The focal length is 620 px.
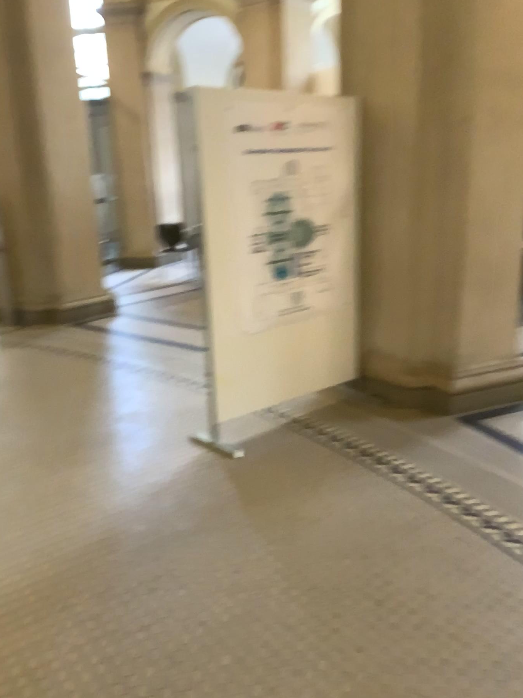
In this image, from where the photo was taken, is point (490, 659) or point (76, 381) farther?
point (76, 381)

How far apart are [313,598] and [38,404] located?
9.19 ft

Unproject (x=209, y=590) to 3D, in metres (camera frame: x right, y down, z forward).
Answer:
(-0.20, 0.91, 2.34)

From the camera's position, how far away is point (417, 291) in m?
3.98

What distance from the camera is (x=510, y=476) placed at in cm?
312

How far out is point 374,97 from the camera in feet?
13.0

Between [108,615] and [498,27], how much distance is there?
355 cm

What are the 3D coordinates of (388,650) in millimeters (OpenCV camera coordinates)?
(414, 983, 2012)

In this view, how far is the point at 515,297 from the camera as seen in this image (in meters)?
4.06

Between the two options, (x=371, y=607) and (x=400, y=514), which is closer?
(x=371, y=607)

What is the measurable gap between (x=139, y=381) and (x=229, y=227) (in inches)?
71.4

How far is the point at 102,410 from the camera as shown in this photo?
4208mm

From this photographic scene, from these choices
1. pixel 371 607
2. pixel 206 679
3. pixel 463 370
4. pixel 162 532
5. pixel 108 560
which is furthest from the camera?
pixel 463 370

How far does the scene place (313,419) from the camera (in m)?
3.95

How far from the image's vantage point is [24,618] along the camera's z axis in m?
2.24

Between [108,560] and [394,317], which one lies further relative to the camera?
[394,317]

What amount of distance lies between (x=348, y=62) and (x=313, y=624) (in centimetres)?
344

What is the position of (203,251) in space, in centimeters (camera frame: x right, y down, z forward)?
(-32, -54, 345)

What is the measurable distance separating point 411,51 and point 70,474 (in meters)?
3.08

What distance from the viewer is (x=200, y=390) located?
453 centimetres

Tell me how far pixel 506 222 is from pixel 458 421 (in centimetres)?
127

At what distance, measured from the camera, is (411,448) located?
138 inches

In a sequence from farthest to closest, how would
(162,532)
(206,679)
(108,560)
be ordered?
(162,532)
(108,560)
(206,679)
